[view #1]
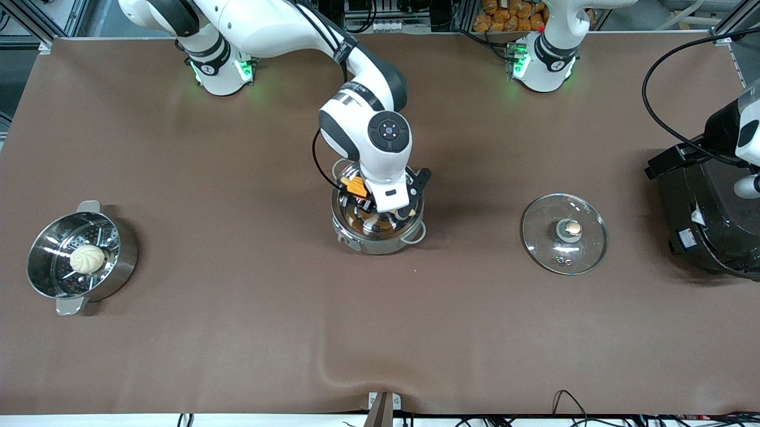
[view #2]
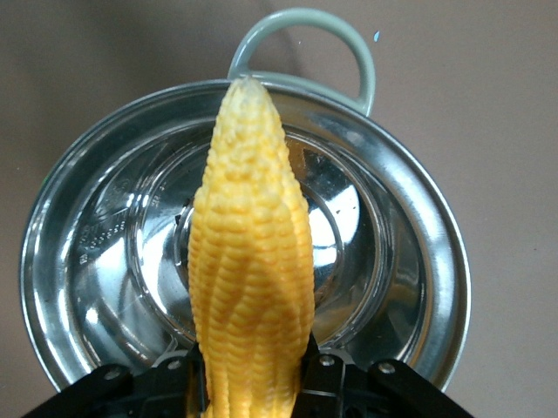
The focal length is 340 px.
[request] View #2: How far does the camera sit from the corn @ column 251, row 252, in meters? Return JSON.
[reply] {"result_m": 0.103}
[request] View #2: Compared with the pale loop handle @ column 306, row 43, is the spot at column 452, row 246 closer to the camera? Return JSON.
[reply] {"result": true}
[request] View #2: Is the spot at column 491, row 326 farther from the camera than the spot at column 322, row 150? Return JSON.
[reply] {"result": true}
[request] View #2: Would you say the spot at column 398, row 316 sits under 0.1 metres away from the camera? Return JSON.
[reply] {"result": false}
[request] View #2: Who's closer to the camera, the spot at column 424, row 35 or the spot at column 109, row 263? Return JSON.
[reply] {"result": "spot at column 109, row 263"}
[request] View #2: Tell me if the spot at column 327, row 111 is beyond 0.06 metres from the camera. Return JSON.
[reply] {"result": true}
